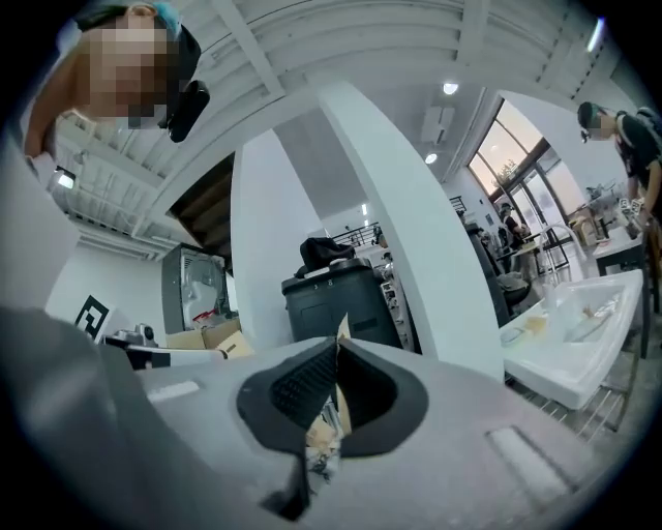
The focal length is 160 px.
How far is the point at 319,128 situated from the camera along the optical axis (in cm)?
353.1

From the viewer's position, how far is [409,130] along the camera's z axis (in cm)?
367.5

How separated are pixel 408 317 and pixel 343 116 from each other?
1.280 m

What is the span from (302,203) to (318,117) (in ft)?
9.145

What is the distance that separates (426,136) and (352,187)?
10.653 feet

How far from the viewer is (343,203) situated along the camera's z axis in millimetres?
6463

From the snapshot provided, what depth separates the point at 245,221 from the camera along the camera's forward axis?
3.168 ft

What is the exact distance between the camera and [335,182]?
5.402 m

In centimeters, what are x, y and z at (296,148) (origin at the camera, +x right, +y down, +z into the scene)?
(-107.4, -324.9, 391.6)

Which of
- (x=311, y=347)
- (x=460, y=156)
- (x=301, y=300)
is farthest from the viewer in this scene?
(x=460, y=156)

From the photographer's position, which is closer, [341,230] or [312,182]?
[312,182]

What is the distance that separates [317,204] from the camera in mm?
6140

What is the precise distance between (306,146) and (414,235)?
487.8 centimetres

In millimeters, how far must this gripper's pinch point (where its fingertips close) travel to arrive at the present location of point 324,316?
690

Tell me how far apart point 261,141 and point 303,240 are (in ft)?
4.675

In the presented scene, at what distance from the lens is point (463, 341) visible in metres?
0.327

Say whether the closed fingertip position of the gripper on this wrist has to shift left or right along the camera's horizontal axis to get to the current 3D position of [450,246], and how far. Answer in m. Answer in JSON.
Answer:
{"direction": "right", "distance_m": 0.344}

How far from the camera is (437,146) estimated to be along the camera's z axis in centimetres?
420.1

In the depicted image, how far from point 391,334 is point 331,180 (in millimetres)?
5641

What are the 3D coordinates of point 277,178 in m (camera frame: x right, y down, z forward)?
(-0.717, -1.054, 1.820)

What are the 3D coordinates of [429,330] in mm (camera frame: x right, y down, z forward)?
(272, 199, 377)

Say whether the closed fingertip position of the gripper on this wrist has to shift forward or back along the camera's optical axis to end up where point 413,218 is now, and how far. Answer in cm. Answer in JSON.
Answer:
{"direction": "forward", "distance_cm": 32.5}

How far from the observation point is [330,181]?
5.314 meters

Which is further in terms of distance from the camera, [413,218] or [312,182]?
[312,182]

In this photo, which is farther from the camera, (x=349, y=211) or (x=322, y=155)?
(x=349, y=211)

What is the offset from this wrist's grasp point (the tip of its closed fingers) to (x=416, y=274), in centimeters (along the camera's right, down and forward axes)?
(23.7, -1.2, 29.5)

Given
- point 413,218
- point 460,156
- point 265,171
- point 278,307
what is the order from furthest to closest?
point 460,156
point 265,171
point 278,307
point 413,218
